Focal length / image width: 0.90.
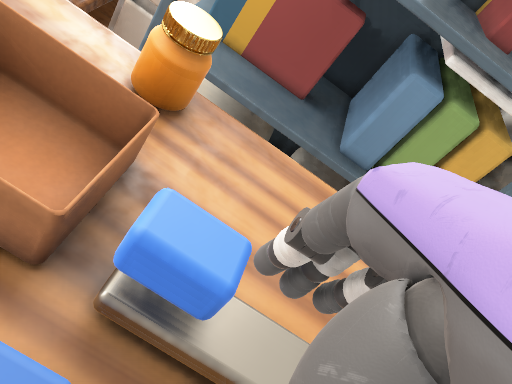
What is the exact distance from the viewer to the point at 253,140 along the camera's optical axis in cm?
52.5

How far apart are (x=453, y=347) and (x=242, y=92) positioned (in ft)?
3.617

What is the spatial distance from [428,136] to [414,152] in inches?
2.12

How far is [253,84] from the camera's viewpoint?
119.1cm

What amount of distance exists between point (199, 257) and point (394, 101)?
3.084 ft

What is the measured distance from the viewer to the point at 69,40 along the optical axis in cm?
46.0

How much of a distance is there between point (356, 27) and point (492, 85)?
342 mm

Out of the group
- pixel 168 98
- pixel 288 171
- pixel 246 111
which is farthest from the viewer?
pixel 246 111

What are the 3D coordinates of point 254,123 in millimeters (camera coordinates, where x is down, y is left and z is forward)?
(-221, 5, 1490)

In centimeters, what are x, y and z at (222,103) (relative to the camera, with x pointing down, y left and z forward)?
(-28.0, 10.6, 146.2)

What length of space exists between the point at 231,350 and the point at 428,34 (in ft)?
4.136

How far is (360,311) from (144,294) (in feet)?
0.766

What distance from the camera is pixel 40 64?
37.1 cm

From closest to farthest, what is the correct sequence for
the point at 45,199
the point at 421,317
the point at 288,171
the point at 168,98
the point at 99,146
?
the point at 421,317 < the point at 45,199 < the point at 99,146 < the point at 168,98 < the point at 288,171

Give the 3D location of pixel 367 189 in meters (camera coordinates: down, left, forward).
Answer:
(-0.001, -0.029, 0.121)

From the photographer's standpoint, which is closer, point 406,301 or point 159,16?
point 406,301

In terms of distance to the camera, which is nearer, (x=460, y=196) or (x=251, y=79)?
(x=460, y=196)

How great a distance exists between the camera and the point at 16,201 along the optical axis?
0.861ft

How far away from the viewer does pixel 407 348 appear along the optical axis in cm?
7.5

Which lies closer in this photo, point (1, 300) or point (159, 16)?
point (1, 300)

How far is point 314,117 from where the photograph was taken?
4.130ft

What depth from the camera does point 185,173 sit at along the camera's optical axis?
430 millimetres

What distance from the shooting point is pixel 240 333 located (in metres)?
0.315
